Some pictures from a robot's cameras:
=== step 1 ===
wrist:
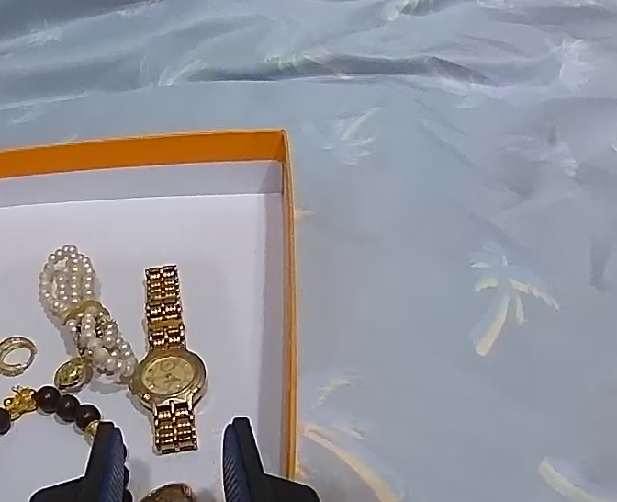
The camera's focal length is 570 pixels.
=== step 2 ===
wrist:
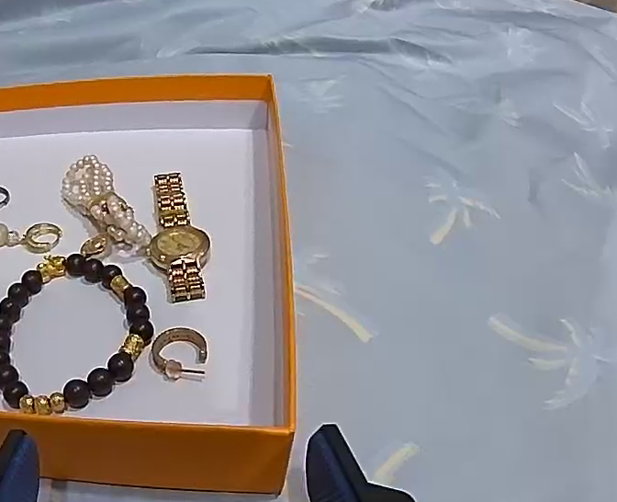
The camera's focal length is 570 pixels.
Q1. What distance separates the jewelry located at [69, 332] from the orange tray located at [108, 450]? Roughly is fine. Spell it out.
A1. sixty-six millimetres

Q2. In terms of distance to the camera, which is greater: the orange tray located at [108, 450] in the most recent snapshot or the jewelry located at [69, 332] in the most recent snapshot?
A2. the jewelry

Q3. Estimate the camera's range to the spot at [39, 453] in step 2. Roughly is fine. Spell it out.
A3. one hundred twenty-five millimetres

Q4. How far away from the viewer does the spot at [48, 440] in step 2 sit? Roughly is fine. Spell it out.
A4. one hundred twenty-two millimetres

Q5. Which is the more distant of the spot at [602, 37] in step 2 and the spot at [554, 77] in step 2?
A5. the spot at [602, 37] in step 2

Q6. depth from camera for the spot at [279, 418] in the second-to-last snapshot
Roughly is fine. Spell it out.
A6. one hundred sixty-two millimetres

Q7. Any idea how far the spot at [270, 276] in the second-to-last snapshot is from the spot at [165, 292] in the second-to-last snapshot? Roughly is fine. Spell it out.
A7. thirty-nine millimetres

